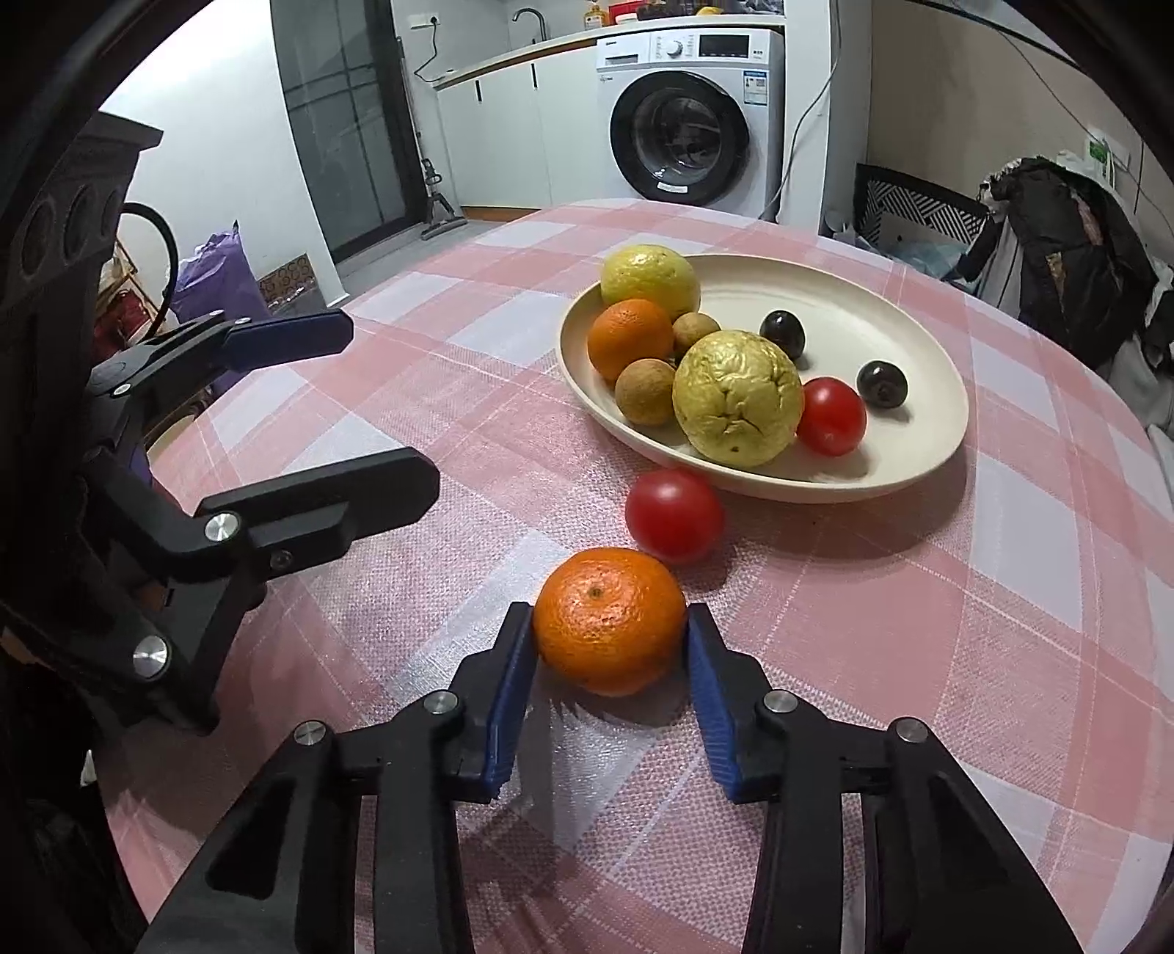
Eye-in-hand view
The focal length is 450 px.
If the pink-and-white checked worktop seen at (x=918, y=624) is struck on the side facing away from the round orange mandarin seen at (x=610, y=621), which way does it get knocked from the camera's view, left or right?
Left
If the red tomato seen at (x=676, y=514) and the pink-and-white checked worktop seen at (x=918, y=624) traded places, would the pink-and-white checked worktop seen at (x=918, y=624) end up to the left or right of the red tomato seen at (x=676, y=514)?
Left
